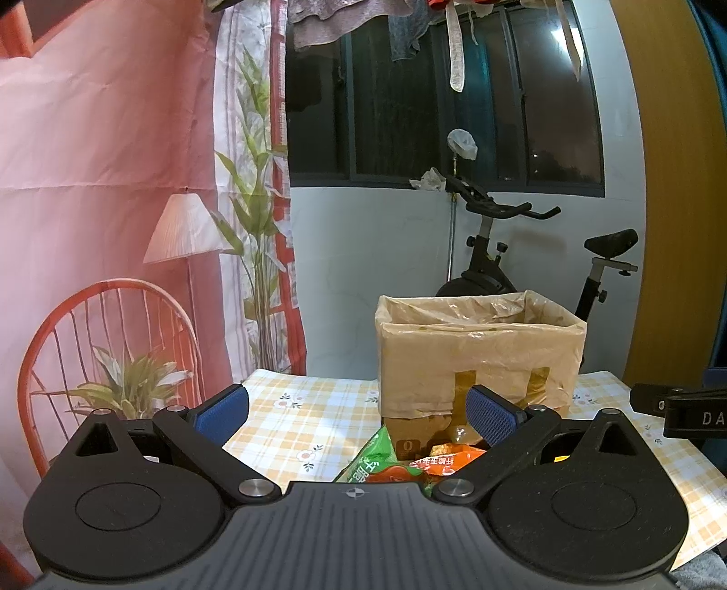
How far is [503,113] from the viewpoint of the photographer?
160.6 cm

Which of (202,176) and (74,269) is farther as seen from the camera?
(202,176)

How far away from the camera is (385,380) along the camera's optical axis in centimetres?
43.3

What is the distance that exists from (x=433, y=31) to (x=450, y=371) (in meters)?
2.31

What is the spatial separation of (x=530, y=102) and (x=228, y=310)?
5.931 ft

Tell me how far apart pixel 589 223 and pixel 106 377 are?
1728 mm

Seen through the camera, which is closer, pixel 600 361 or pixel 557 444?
pixel 557 444

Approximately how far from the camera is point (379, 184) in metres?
1.64

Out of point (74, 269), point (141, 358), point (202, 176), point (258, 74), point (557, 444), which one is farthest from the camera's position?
point (258, 74)

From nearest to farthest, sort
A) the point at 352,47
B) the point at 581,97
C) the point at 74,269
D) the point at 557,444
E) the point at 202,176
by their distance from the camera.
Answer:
the point at 557,444, the point at 74,269, the point at 202,176, the point at 581,97, the point at 352,47

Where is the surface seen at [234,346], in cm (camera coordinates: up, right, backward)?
(-8.7, -28.4, -75.6)

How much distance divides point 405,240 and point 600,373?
3.962 feet

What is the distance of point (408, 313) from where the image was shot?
59.3 cm

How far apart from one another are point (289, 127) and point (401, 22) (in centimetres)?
71.0

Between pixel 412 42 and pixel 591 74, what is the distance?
0.91 metres

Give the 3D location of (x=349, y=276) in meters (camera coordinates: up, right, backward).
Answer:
(0.147, -0.029, -1.536)

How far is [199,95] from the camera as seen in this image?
53.3 centimetres

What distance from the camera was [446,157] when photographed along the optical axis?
1.87 m

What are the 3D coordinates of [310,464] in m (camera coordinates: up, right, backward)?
(-0.239, -0.070, -0.480)

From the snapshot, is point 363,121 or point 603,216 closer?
point 603,216

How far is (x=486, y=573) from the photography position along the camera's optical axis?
0.121 feet

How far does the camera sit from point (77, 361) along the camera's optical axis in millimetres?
337

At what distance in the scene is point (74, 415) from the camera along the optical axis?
32.2cm
